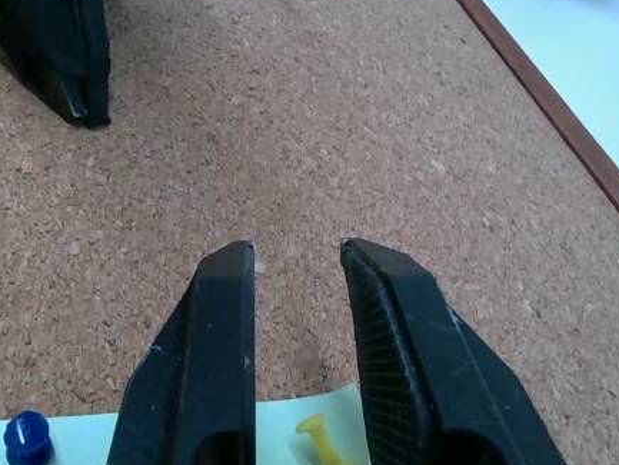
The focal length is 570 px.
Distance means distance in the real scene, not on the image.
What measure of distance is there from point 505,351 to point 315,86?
0.104m

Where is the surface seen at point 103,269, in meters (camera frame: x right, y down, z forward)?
(-0.046, 0.008, 0.122)

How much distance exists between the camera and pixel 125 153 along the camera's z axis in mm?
143

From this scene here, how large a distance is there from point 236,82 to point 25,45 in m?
0.069

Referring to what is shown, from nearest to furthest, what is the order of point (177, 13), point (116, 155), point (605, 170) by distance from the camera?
point (116, 155), point (177, 13), point (605, 170)

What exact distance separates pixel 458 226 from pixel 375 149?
0.119 ft

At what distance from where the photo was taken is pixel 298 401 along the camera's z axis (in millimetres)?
125

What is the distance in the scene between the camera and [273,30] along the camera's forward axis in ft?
0.679

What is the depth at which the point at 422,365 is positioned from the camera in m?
0.068

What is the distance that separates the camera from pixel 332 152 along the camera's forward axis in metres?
0.180

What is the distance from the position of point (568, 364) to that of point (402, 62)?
129 mm

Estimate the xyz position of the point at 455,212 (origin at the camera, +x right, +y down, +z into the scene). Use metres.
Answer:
(0.047, -0.007, 0.188)

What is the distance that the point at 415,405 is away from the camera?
0.066m

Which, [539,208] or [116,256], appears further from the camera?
[539,208]

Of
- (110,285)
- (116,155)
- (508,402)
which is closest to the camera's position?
(508,402)

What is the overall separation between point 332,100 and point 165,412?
152 millimetres

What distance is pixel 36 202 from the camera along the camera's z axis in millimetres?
124

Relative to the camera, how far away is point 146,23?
0.179m

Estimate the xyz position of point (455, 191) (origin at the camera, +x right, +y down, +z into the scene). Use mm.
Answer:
(48, -14, 195)

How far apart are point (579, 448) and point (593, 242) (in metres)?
0.086

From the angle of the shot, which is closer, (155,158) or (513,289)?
(155,158)

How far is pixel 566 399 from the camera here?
160mm
